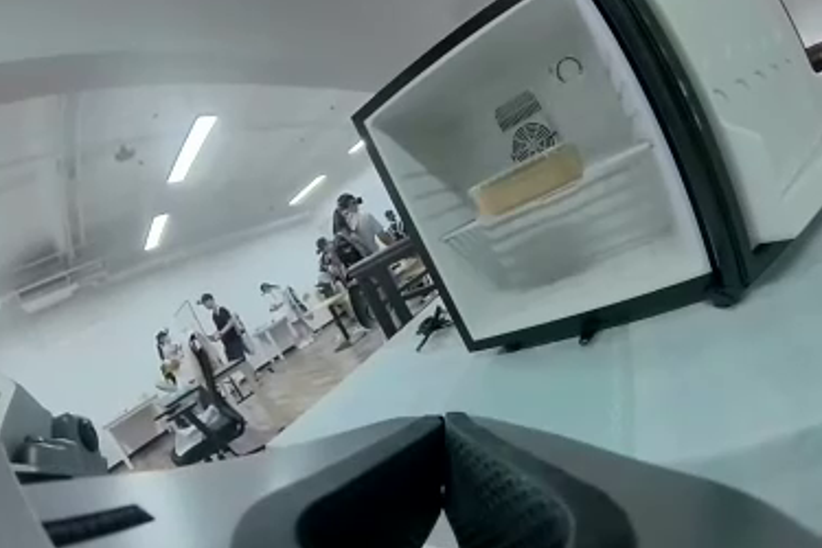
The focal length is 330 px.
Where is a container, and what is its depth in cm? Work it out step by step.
Location: (529, 187)
Endpoints: (479, 207), (579, 157)
Apparent span = sqrt((579 - 479)**2 + (207 - 157)**2) = 112 px
Real span ~ 14.8 cm
Depth = focal length * real span / apparent span = 330 * 14.8 / 112 = 43.6 cm
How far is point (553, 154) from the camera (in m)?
0.398
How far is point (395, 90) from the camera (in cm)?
47.2
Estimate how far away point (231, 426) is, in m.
1.882
